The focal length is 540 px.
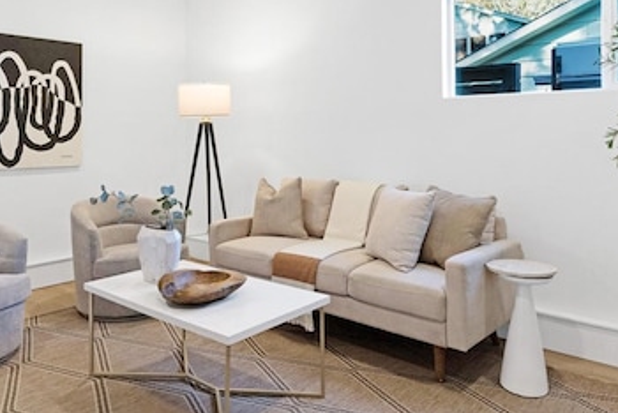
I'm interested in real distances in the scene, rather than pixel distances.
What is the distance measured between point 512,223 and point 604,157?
0.64 m

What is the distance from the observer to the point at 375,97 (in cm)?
389

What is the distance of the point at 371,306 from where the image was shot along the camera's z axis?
3021 millimetres

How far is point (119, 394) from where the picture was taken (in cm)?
271

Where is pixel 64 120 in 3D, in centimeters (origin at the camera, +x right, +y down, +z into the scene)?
(-206, -73, 443)

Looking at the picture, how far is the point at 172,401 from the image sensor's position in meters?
2.65

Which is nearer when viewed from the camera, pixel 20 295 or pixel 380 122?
pixel 20 295

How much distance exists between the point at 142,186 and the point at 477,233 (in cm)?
325

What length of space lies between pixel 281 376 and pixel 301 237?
1.14 meters

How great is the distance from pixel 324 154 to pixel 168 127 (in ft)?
6.01

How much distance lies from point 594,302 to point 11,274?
3324 mm

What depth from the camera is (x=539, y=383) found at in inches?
107

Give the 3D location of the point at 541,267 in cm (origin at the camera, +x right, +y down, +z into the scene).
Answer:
(116, 29, 279)

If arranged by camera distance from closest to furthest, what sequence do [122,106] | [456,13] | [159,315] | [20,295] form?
[159,315]
[20,295]
[456,13]
[122,106]

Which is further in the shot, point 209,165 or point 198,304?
point 209,165

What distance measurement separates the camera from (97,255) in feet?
11.8

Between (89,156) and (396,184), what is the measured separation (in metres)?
2.70

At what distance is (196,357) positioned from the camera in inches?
124

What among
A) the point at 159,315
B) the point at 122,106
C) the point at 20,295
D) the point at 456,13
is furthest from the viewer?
the point at 122,106

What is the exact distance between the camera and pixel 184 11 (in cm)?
525

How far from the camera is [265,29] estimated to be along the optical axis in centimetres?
457

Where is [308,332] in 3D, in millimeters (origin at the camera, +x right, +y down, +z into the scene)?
(-10, 789, 3562)

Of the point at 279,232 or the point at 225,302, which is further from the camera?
the point at 279,232
